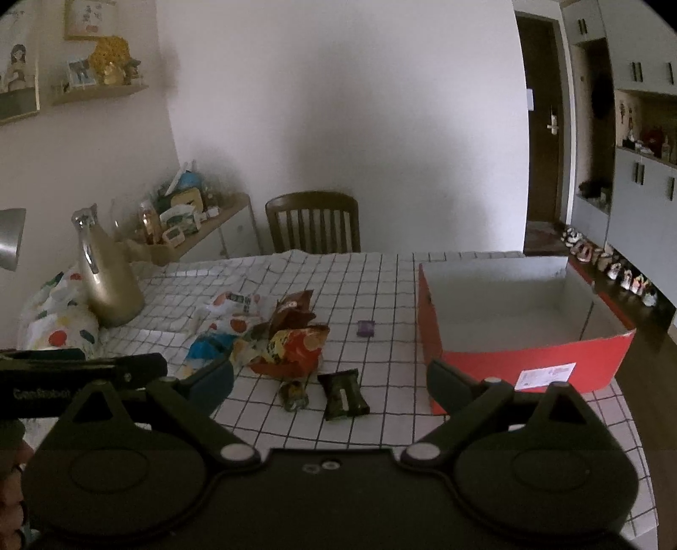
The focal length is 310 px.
Compute the depth of the orange-red chip bag @ column 296, row 349 in camera coordinates. Answer in centimetres. Round it. Leave out the unit.
42

Please determine how far apart the surface at column 429, row 195 and the dark wrapper @ column 344, row 394 are. Answer in centimetres. Round it. Leave out the unit.
110

More than 80 cm between the camera and the purple sweet @ column 366, row 328?
no

